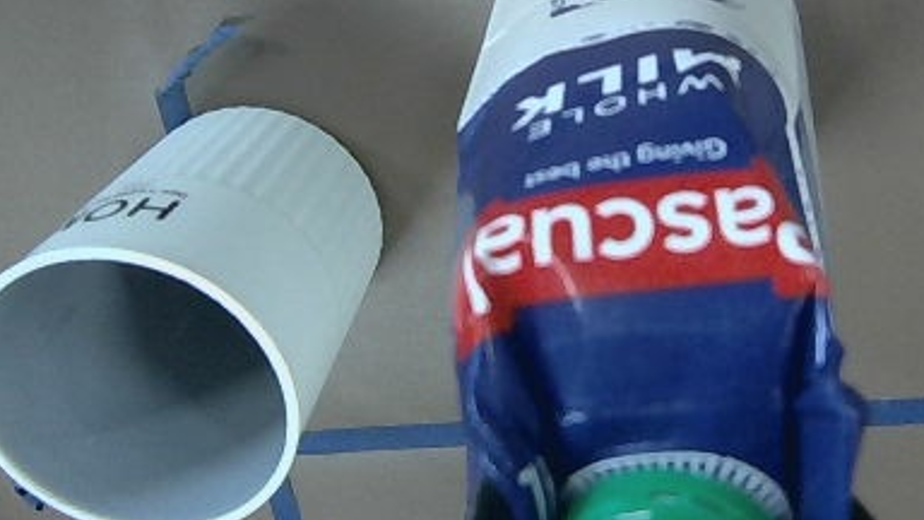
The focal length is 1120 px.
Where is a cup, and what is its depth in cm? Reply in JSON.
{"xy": [143, 362], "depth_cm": 32.8}
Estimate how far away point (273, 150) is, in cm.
31.7
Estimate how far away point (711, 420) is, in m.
0.130
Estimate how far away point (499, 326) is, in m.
0.135
